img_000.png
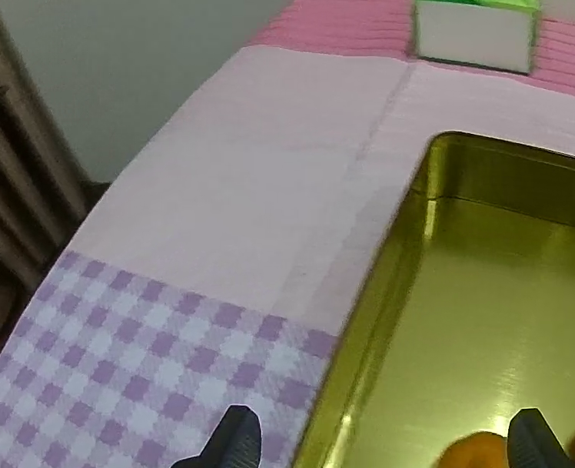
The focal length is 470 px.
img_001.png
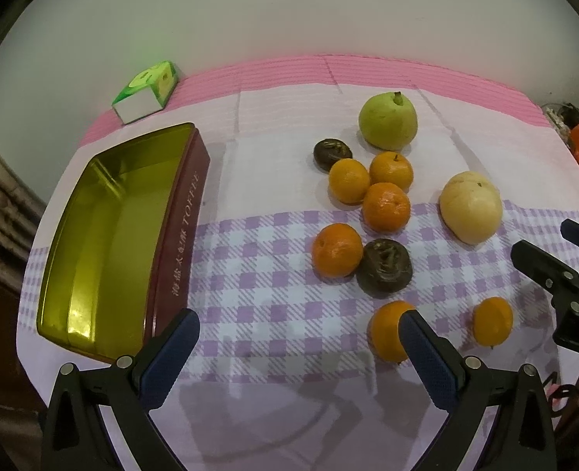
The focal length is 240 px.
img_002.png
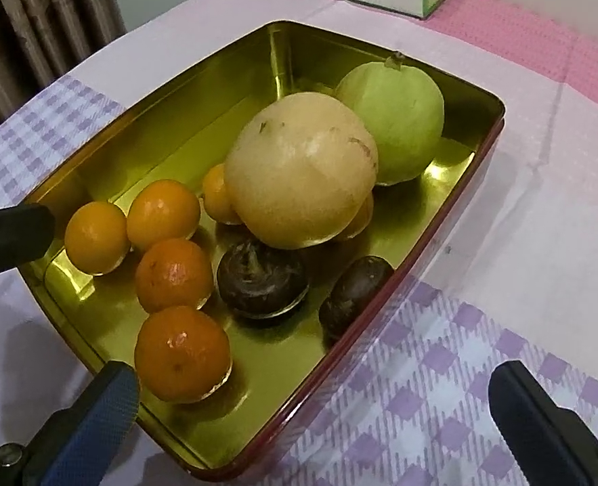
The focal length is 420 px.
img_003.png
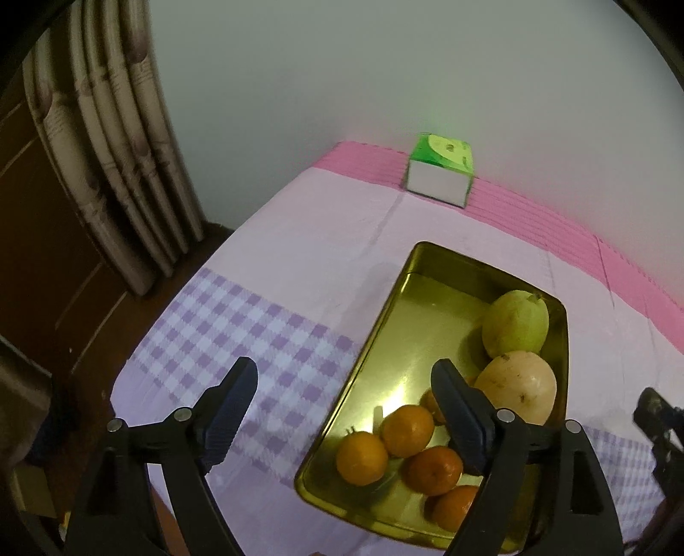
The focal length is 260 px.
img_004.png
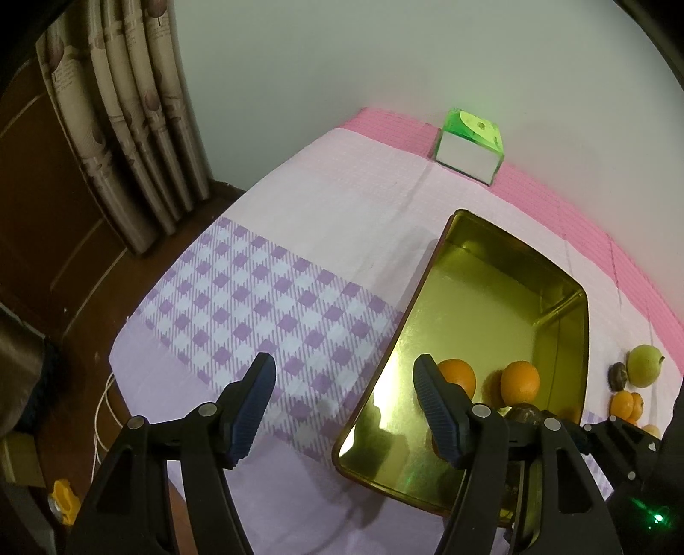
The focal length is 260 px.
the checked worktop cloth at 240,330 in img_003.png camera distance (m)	0.234
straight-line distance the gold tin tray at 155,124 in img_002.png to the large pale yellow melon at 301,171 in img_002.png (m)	0.135
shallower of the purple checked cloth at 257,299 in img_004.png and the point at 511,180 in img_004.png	purple checked cloth at 257,299 in img_004.png
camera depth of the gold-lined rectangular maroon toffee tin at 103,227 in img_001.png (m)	0.226
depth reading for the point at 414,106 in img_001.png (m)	0.283
